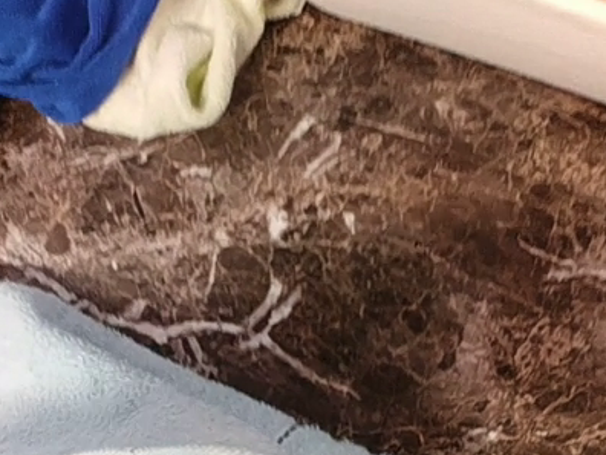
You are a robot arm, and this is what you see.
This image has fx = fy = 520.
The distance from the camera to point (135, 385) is 7.6 in.
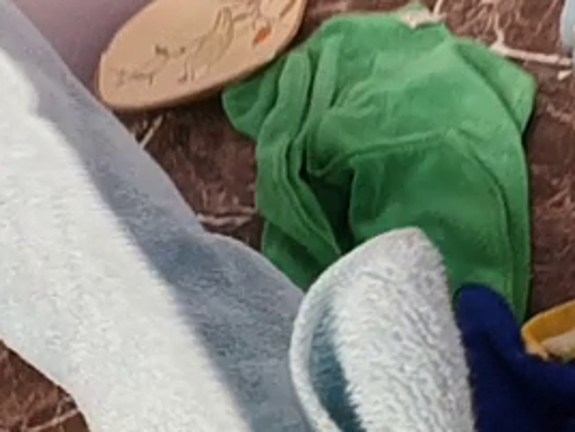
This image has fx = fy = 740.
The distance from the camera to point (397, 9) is 22.8 in.
